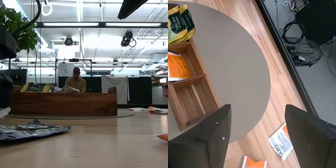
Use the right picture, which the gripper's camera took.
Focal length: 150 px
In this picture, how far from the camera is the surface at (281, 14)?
Depth: 228.3 cm.
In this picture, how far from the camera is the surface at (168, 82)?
Depth: 26.0 cm.
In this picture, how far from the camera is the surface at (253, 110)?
Depth: 39.5 cm.
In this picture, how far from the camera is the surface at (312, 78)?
Depth: 211.8 cm.
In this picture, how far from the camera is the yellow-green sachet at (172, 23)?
Depth: 29.6 cm.
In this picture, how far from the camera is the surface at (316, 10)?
Depth: 216.2 cm.
